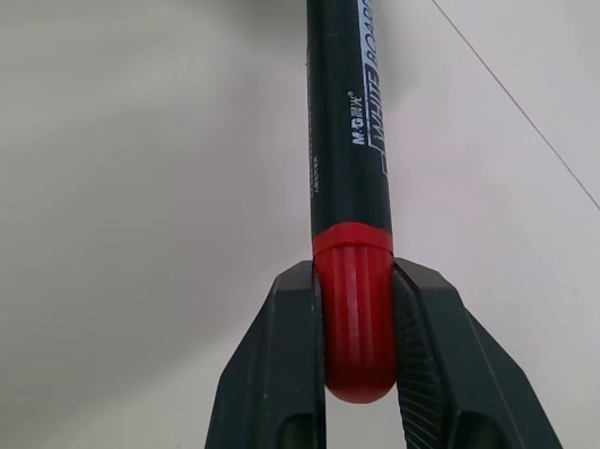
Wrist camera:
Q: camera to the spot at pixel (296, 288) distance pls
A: 0.077m
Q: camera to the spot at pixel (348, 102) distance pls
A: 0.105m
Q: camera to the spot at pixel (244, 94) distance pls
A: 0.178m
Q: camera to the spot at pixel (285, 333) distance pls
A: 0.068m
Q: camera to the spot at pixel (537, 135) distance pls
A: 0.249m
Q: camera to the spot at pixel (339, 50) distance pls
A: 0.110m
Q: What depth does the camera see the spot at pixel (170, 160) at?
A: 0.158m
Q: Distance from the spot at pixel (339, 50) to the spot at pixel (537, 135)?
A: 0.187m
